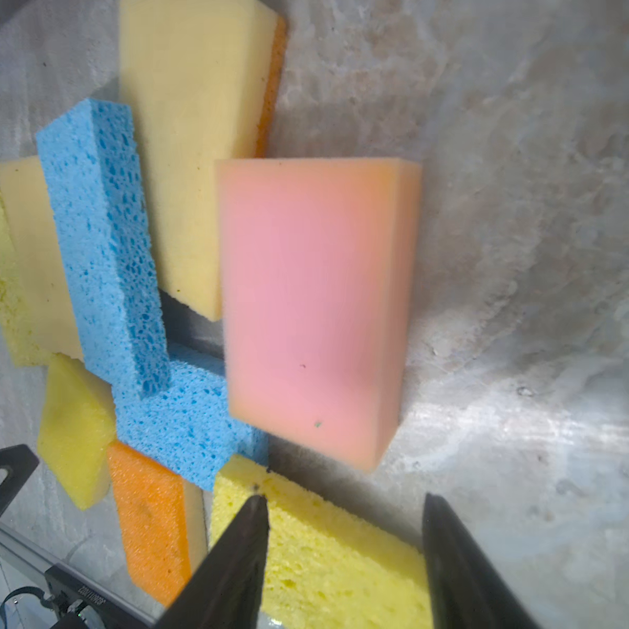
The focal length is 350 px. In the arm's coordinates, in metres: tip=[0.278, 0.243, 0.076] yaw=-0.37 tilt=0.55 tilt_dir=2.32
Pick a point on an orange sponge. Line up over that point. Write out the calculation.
Orange sponge: at (159, 503)
Going straight down, the gripper lands at: (400, 428)
Error right in the image: about -0.154 m
Error up in the image: about -0.089 m
Image right, in the arm's axes = (cos(yaw), sin(yaw)) = (cos(-0.37), sin(-0.37)) = (0.932, -0.362)
Image up, in the arm's axes = (-sin(yaw), cos(yaw)) = (0.362, 0.932)
Move = error right * image right + error up * image up = -0.154 * (0.932, -0.362) + (-0.089) * (0.362, 0.932) = (-0.176, -0.027) m
Target = tip + move = (0.278, 0.243) + (-0.176, -0.027) = (0.102, 0.216) m
Length of the move = sqrt((-0.176)^2 + (-0.027)^2) = 0.178 m
Lined up to begin with (within 0.02 m)? 0.178 >= 0.02, so no
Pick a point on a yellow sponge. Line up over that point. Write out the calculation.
Yellow sponge: at (345, 577)
Going straight down, the gripper lands at: (400, 428)
Error right in the image: about -0.023 m
Error up in the image: about -0.076 m
Image right, in the arm's axes = (cos(yaw), sin(yaw)) = (cos(-0.37), sin(-0.37)) = (0.932, -0.362)
Image up, in the arm's axes = (-sin(yaw), cos(yaw)) = (0.362, 0.932)
Move = error right * image right + error up * image up = -0.023 * (0.932, -0.362) + (-0.076) * (0.362, 0.932) = (-0.049, -0.063) m
Target = tip + move = (0.278, 0.243) + (-0.049, -0.063) = (0.229, 0.180) m
Length of the move = sqrt((-0.049)^2 + (-0.063)^2) = 0.080 m
Lined up to begin with (within 0.02 m)? 0.080 >= 0.02, so no
